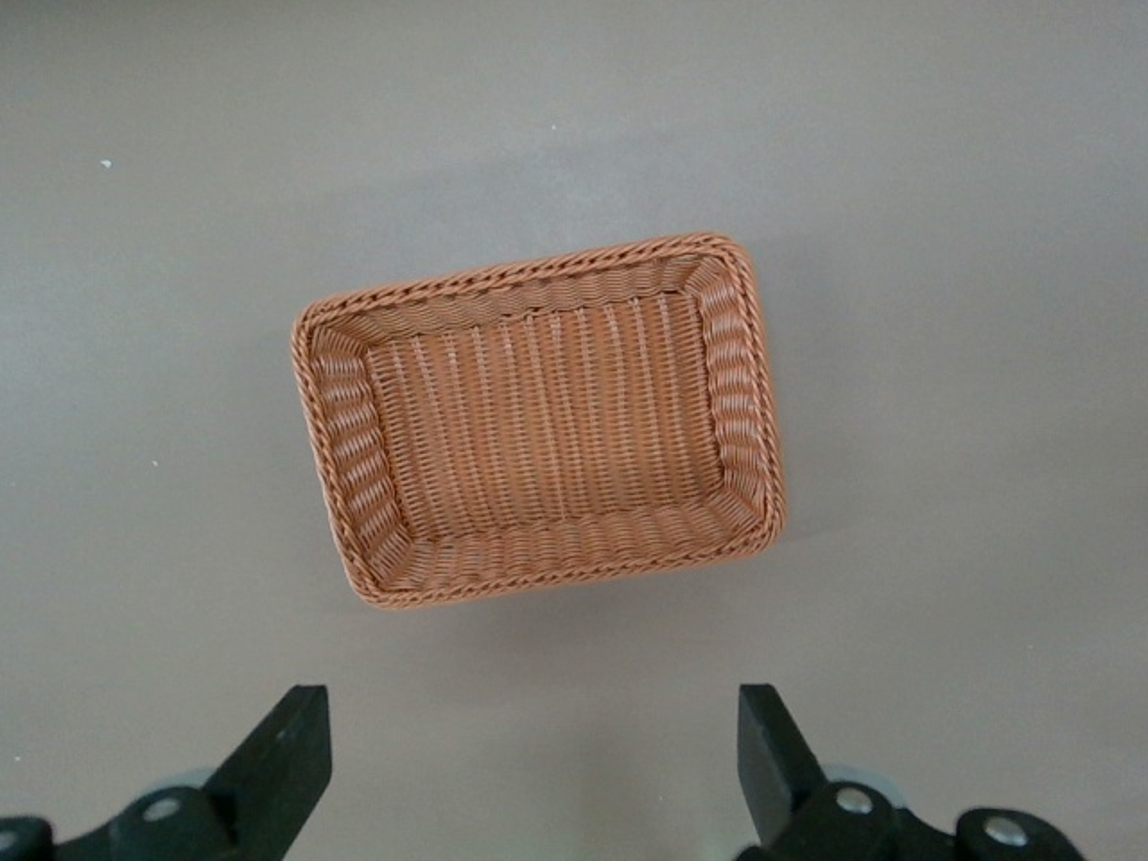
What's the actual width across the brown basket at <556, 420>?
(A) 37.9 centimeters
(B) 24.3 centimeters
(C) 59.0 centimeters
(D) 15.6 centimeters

B

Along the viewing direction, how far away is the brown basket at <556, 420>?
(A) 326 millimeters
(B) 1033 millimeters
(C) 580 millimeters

C

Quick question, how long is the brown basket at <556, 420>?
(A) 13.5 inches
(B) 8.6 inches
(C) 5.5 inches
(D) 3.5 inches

A

